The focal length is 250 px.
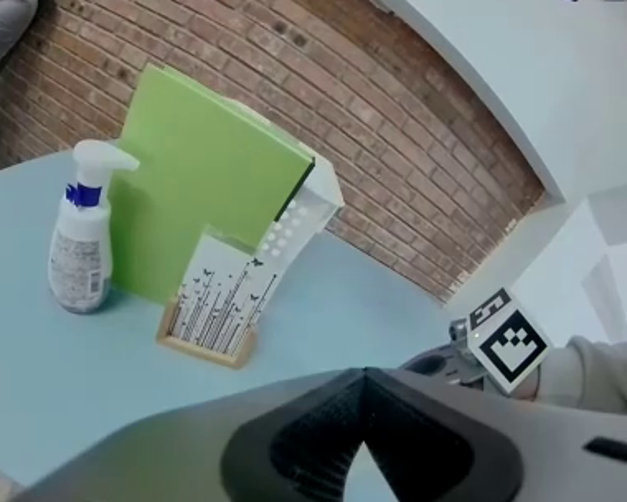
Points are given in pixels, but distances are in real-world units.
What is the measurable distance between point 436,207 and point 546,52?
654mm

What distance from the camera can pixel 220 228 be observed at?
23.6 centimetres

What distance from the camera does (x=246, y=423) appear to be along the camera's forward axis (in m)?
0.060

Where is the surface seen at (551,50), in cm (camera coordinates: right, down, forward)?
(69.5, -63.6, 41.7)

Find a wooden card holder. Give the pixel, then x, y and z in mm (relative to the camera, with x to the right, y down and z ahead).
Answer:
(202, 352), at (-130, 115, 272)

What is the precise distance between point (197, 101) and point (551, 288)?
126.1cm

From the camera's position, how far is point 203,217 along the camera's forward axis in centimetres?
22.9

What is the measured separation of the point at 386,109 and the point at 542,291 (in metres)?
0.948

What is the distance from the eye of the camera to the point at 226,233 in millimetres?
240

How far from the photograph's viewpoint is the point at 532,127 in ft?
1.790

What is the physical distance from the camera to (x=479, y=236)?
2.876 ft

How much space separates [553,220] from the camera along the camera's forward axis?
0.684m

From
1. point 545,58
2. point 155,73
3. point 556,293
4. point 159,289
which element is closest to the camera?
point 155,73

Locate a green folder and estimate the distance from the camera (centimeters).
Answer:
[207,182], 21.2 centimeters

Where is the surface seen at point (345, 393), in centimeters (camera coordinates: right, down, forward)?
(1.1, 5.6, 9.0)

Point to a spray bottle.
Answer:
[80, 248]

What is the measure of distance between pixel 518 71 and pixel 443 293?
2.968 ft

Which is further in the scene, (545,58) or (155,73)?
(545,58)

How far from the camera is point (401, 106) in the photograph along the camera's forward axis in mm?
675

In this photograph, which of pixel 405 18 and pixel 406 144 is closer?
pixel 405 18

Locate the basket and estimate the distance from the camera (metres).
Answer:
(311, 198), 0.259 metres
